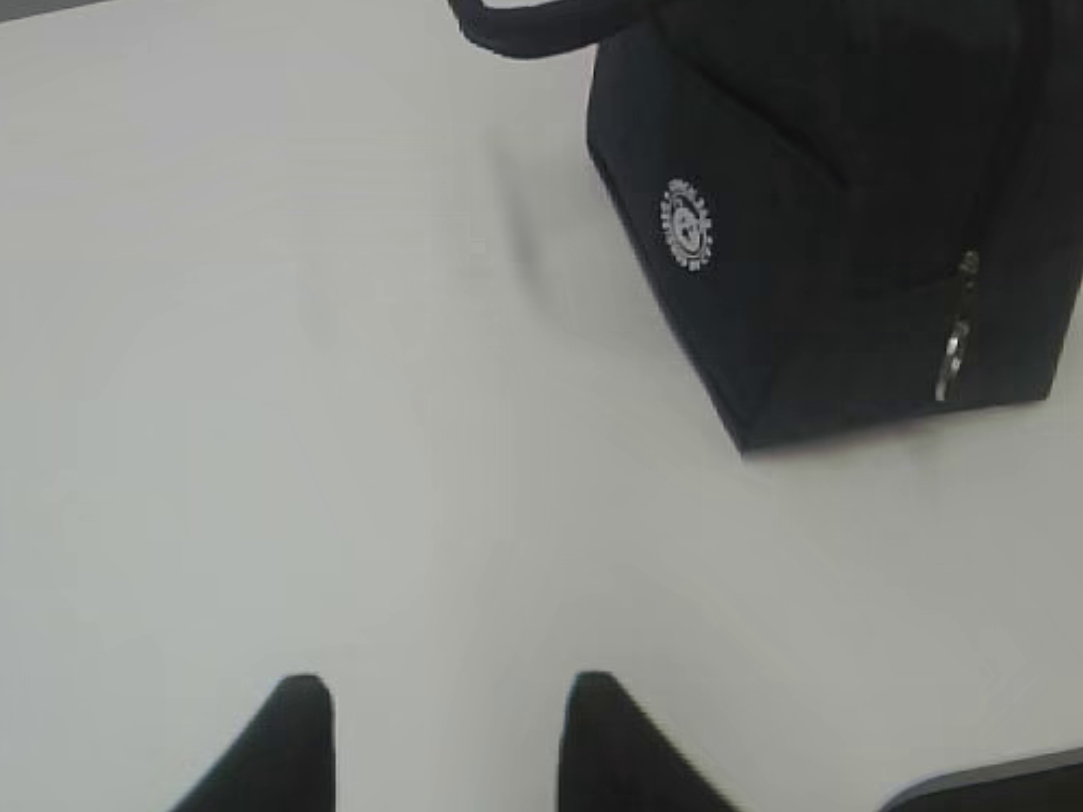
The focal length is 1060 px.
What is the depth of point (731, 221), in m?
0.365
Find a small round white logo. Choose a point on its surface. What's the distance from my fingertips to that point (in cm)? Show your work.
Where the fingertips would meet: at (449, 784), depth ≈ 12.0 cm
Small round white logo: at (687, 224), depth ≈ 39.8 cm
Ahead = object depth - fingertip depth = 39.8 - 12.0 = 27.8 cm
Right of the fingertips ≈ 9.5 cm
Down from the fingertips ≈ -12.7 cm
Distance = sqrt(ahead^2 + right^2 + down^2) = sqrt(27.8^2 + 9.5^2 + (-12.7)^2) = 32.0 cm
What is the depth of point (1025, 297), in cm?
34.9
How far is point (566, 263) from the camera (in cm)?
49.6
